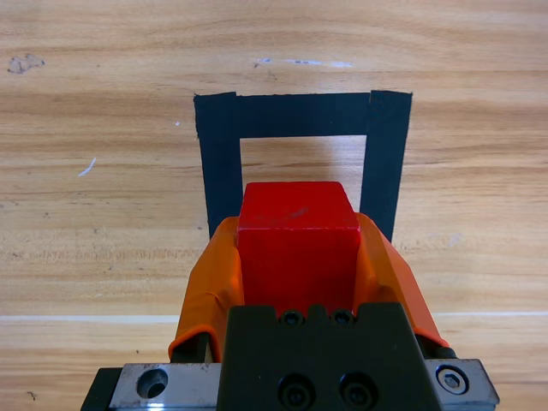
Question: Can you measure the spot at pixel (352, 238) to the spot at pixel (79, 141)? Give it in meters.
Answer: Straight line: 0.142 m.

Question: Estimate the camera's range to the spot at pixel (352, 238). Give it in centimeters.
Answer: Maybe 10.9 cm.

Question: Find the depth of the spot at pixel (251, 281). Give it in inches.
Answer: 4.6 in.

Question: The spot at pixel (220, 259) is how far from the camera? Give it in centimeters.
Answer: 10.9 cm.

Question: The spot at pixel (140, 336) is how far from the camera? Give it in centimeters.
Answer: 21.6 cm or so.

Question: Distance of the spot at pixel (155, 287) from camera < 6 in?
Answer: no

